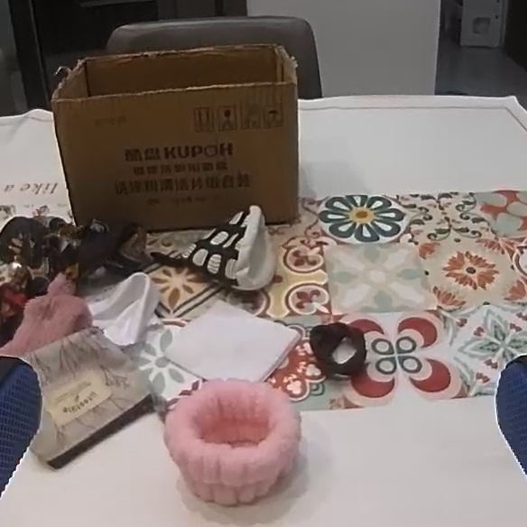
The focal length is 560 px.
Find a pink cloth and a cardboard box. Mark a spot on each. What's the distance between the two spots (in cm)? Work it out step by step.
Pink cloth: at (217, 457), depth ≈ 28.7 cm
Cardboard box: at (167, 140), depth ≈ 50.9 cm
Gap in the image plane ≈ 20.9 cm
Depth gap = 50.9 - 28.7 = 22.2 cm
Straight-line distance = √(gap in the image plane² + depth gap²) = √(20.9² + 22.2²) = 30.5 cm
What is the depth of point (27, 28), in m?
1.684
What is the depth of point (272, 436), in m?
0.304
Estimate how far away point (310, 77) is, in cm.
92.1
